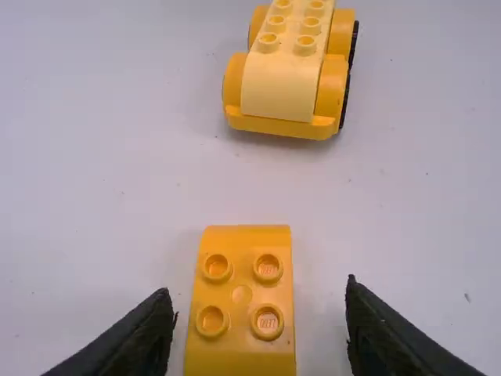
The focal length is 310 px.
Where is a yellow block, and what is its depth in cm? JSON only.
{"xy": [240, 329], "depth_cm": 8.6}
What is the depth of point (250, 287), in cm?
9.1
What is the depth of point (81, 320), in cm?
11.2
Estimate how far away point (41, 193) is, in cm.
14.7
